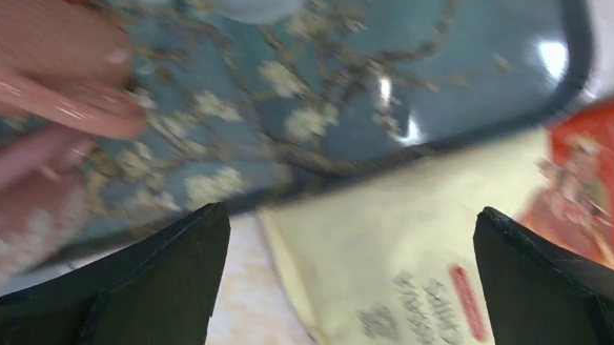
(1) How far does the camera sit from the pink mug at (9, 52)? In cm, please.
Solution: 21.0
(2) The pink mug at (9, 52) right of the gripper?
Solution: No
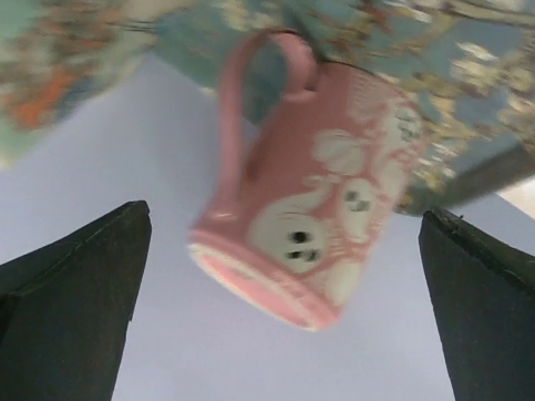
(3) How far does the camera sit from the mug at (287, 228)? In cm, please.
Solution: 20.9
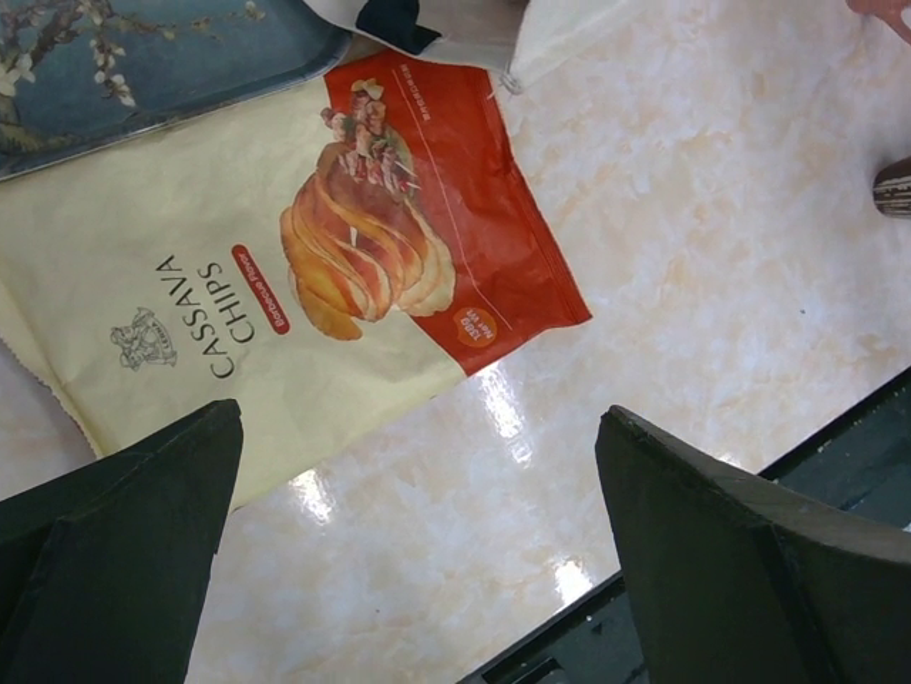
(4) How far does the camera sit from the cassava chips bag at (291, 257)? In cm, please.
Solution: 32.4
